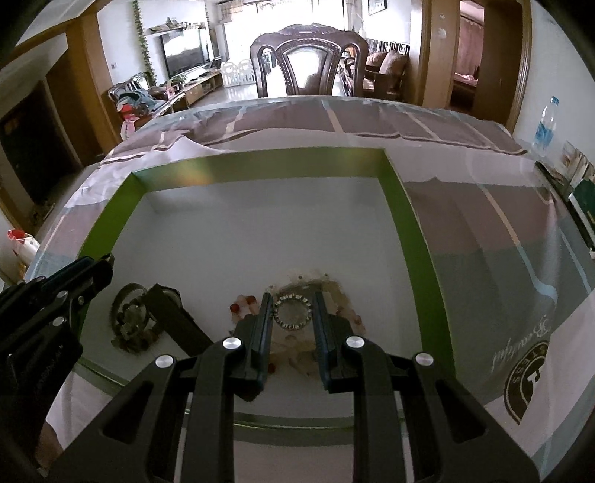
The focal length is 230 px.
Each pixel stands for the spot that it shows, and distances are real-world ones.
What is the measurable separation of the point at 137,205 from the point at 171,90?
354.2 centimetres

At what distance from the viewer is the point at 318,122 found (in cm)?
40.3

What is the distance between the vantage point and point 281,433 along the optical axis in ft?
0.39

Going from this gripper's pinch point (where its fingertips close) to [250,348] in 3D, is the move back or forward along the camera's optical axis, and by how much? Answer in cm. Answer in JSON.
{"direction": "back", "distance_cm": 5.1}

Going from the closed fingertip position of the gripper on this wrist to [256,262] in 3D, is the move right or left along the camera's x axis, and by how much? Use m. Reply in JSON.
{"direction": "left", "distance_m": 0.035}

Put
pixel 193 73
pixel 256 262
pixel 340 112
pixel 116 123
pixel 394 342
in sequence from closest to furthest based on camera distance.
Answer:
pixel 394 342, pixel 256 262, pixel 340 112, pixel 116 123, pixel 193 73

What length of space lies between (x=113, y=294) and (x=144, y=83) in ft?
12.61

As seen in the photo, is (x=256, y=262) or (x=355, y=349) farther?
(x=256, y=262)

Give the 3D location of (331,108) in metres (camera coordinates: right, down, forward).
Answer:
(0.083, -0.302, 0.452)

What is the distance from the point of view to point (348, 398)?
13.0 cm

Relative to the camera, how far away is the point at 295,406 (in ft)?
0.42

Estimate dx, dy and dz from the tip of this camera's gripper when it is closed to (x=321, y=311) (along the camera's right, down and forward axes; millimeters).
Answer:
(11, -4, -27)

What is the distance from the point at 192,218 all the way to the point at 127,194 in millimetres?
86

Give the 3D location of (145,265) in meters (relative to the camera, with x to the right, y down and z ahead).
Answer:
(-0.159, 0.026, 0.208)

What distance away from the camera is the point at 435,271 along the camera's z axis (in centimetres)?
10.8

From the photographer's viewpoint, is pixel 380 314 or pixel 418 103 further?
pixel 418 103

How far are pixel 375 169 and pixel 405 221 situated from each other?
78 mm

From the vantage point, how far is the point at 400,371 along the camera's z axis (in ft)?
0.21

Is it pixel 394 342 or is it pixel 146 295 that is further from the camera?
pixel 146 295

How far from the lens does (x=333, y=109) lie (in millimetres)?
448

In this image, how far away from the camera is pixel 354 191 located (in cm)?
21.2

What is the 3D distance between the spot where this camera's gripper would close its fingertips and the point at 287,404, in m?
0.08

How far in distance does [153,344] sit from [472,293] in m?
0.30

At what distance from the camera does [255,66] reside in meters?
0.70

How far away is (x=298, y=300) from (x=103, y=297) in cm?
19.8

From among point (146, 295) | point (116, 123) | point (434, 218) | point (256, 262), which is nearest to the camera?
point (146, 295)

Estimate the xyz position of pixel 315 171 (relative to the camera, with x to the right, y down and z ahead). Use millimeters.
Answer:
(20, -68, 215)
